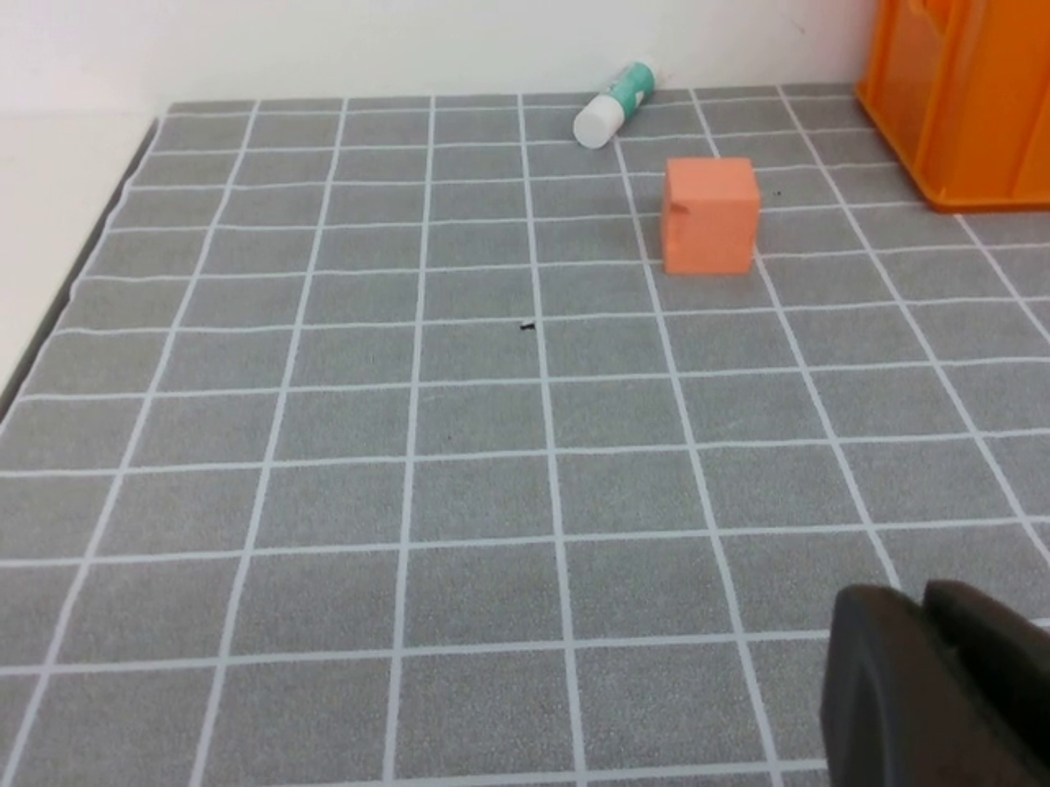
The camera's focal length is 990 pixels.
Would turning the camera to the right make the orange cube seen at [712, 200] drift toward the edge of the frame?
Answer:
no
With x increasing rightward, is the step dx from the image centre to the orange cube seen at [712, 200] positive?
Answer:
yes
